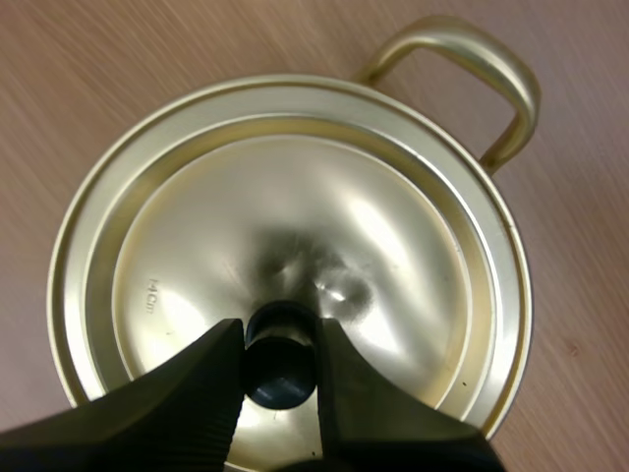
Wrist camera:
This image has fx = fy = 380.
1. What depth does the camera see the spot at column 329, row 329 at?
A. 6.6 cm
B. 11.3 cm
B
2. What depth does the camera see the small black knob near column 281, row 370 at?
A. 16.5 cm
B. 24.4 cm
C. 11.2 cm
C
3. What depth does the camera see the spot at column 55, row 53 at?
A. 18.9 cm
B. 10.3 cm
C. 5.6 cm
A
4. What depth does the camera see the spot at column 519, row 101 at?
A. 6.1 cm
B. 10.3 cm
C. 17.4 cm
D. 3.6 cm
B
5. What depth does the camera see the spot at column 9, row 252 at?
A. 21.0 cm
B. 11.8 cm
A
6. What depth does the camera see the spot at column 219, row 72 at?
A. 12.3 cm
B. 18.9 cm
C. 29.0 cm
B
